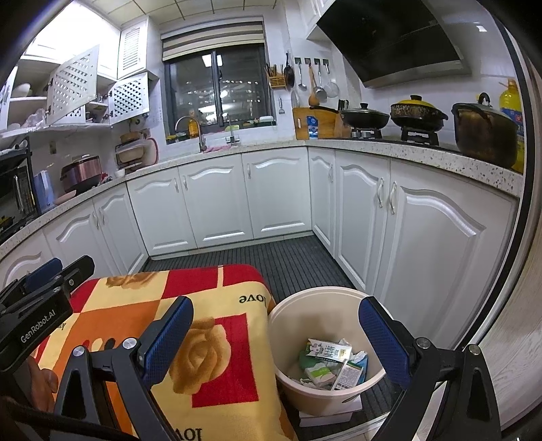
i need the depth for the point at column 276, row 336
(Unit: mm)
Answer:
415 mm from the camera.
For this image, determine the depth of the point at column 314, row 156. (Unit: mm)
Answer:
The depth is 1267 mm.
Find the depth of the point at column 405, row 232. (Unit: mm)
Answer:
The depth is 561 mm.
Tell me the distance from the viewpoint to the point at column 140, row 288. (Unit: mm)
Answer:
412 mm from the camera.
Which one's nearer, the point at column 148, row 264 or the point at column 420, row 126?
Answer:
The point at column 420, row 126 is closer to the camera.
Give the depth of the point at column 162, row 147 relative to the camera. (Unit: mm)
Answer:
The depth is 1664 mm.
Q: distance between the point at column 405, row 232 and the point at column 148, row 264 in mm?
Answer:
Around 1741 mm.
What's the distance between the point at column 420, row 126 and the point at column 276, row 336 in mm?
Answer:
890 mm or so.
